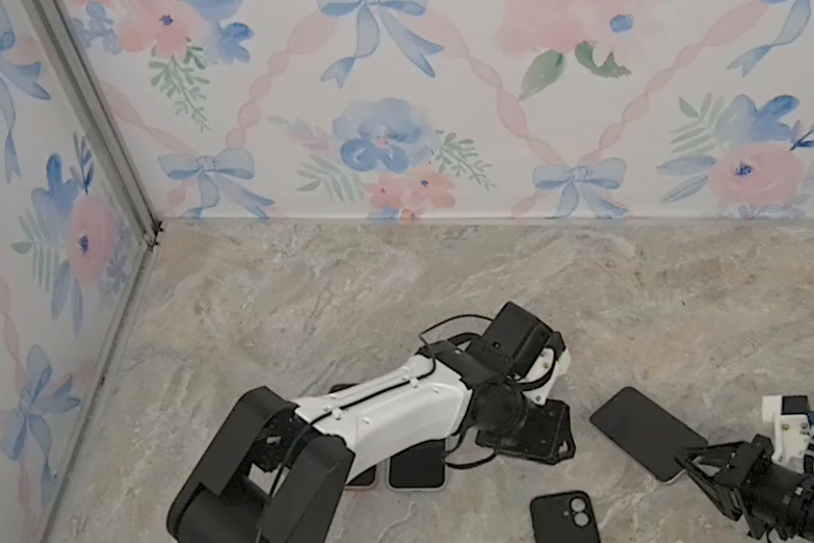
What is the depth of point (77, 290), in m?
1.074
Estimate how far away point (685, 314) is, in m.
1.130
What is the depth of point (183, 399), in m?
1.032
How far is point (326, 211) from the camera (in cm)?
125.8
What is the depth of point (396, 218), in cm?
126.5
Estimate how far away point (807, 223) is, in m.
1.254
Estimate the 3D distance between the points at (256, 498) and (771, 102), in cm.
91.1
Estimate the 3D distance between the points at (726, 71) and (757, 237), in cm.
28.6
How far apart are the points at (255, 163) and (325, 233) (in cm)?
14.9
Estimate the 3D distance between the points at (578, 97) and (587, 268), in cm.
25.6
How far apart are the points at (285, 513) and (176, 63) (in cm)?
76.6
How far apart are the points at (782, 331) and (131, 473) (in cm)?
89.4
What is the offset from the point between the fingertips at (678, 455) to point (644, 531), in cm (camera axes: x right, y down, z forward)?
-2.0, 10.5, 7.7
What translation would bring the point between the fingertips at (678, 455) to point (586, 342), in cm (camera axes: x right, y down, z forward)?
-6.3, -11.0, 25.3
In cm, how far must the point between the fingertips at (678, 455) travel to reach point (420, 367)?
33.8
